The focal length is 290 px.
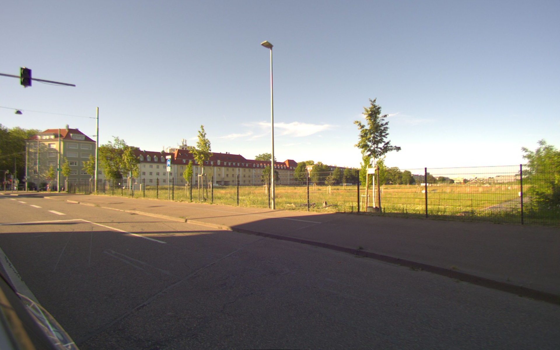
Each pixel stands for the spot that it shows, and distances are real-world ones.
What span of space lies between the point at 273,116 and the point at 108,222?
343 inches

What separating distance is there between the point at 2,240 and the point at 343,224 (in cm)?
973

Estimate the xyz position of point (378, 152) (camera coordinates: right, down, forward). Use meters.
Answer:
(4.61, -0.96, 13.10)

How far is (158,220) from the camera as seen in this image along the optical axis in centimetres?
1318

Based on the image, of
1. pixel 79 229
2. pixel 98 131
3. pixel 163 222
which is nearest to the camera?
pixel 79 229

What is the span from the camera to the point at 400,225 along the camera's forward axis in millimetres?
9434

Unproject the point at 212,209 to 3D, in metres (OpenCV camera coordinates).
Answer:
(-3.48, 1.92, 16.01)

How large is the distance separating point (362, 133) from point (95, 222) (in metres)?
12.0

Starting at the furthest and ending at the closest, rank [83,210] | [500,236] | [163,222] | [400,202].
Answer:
[400,202]
[83,210]
[163,222]
[500,236]

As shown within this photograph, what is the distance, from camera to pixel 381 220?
407 inches

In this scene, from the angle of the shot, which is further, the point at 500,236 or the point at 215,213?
the point at 215,213

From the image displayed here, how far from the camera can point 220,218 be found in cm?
1247

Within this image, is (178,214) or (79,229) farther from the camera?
(178,214)

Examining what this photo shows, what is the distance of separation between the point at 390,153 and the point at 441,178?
111 inches

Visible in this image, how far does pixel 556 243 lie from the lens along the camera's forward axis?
6.43m

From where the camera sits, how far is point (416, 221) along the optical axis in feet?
32.0

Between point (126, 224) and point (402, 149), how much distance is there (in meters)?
11.4

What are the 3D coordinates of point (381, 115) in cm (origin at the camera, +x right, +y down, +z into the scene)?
(461, -251, 1274)

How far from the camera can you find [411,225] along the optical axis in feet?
30.5

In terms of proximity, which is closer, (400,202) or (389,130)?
(389,130)

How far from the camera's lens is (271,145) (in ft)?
47.8

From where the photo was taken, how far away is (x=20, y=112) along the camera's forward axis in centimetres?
2895

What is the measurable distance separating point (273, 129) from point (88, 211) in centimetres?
1181
